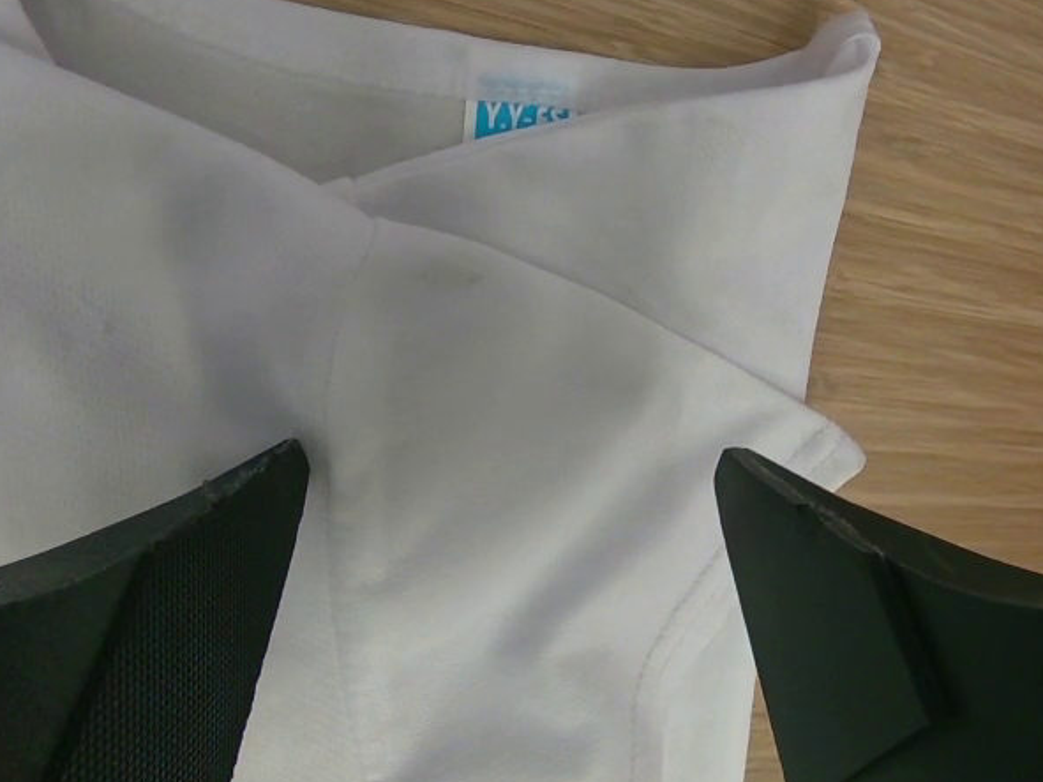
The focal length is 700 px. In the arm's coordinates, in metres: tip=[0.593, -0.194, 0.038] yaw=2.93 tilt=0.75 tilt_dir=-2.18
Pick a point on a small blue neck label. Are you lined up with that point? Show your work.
Small blue neck label: at (487, 117)
Spot straight below the gripper: (499, 443)
Offset right in the image ~ -0.001 m
Offset up in the image ~ 0.071 m
Image right, in the arm's axes = (cos(yaw), sin(yaw)) = (cos(2.93), sin(2.93)) = (-0.978, 0.210)
Image up, in the arm's axes = (-sin(yaw), cos(yaw)) = (-0.210, -0.978)
Move = offset right * image right + offset up * image up = -0.001 * (-0.978, 0.210) + 0.071 * (-0.210, -0.978) = (-0.014, -0.070) m
Goal = tip + move = (0.593, -0.194) + (-0.014, -0.070) = (0.579, -0.264) m
Length of the move = sqrt((-0.014)**2 + (-0.070)**2) = 0.071 m
Lined up (within 0.02 m)? 0.071 >= 0.02, so no
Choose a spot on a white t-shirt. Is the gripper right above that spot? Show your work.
White t-shirt: at (240, 237)
Spot straight below the gripper: (499, 443)
Offset right in the image ~ -0.051 m
Offset up in the image ~ 0.046 m
Image right, in the arm's axes = (cos(yaw), sin(yaw)) = (cos(2.93), sin(2.93)) = (-0.978, 0.210)
Image up, in the arm's axes = (-sin(yaw), cos(yaw)) = (-0.210, -0.978)
Move = offset right * image right + offset up * image up = -0.051 * (-0.978, 0.210) + 0.046 * (-0.210, -0.978) = (0.040, -0.056) m
Goal = tip + move = (0.593, -0.194) + (0.040, -0.056) = (0.633, -0.250) m
Length of the move = sqrt(0.040**2 + (-0.056)**2) = 0.069 m
Lined up (within 0.02 m)? 0.069 >= 0.02, so no
